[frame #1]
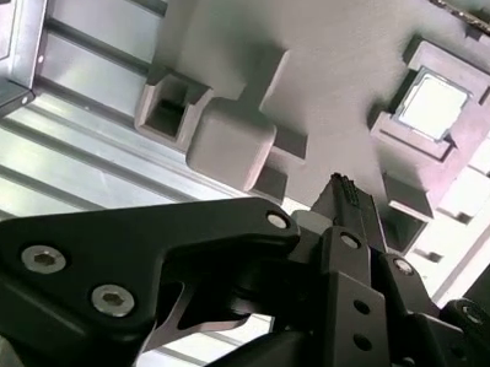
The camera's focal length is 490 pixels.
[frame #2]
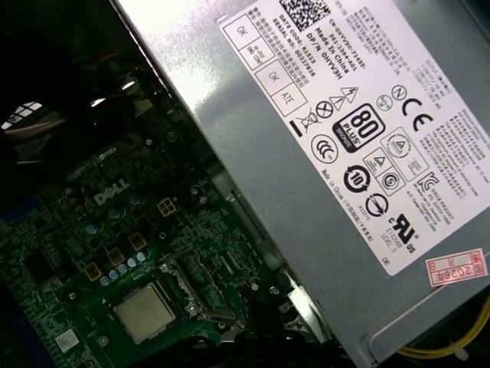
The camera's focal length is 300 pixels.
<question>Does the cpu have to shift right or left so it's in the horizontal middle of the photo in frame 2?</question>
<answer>Right</answer>
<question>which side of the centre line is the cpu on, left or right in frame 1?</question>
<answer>Right</answer>
